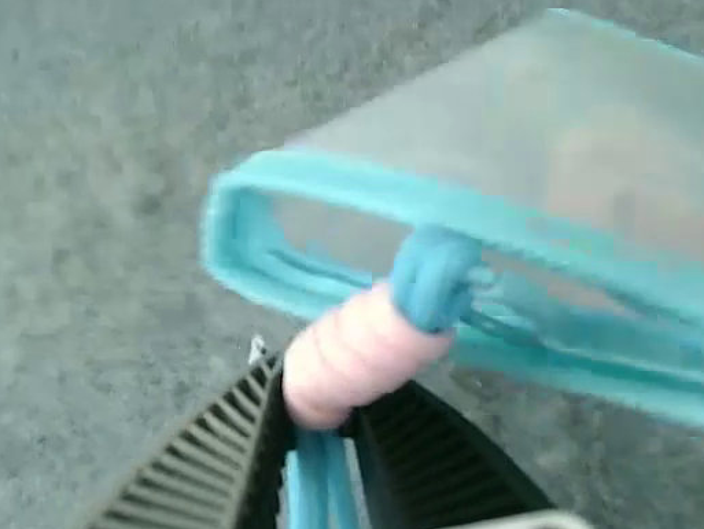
estimated depth of the point at (76, 168):
0.281 m
depth reading for the point at (335, 489):
0.121 m
farther object (the point at (288, 440) | the point at (192, 307)):
The point at (192, 307)
distance camera to the point at (619, 57):
0.228 m
camera-to-point at (312, 52) distance:
0.268 m
